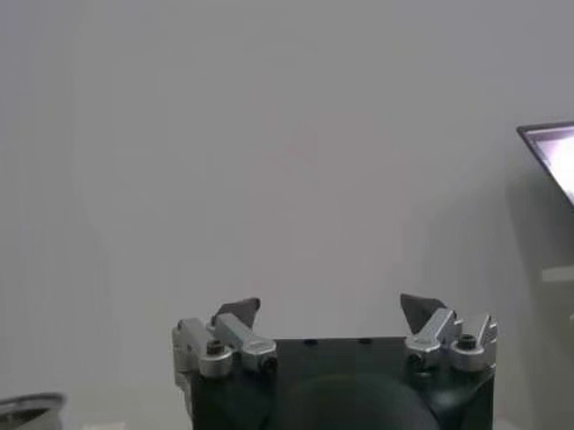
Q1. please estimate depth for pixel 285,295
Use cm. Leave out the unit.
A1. 61.9

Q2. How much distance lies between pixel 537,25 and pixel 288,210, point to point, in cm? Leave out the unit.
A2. 67.2

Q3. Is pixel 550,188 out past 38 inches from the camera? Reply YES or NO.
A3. NO

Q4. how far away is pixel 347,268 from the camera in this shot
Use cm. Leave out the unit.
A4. 63.9

